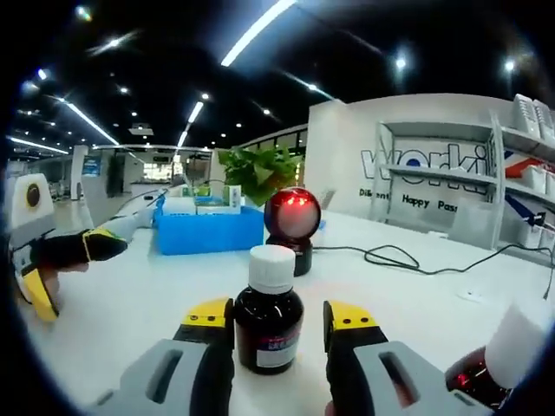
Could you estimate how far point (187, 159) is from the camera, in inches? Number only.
215.1
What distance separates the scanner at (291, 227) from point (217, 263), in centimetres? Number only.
14.4
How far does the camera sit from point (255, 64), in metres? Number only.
2.115
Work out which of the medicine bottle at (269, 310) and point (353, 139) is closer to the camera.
medicine bottle at (269, 310)
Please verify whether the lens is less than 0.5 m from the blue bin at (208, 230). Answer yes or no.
yes
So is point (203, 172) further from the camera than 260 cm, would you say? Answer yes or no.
yes
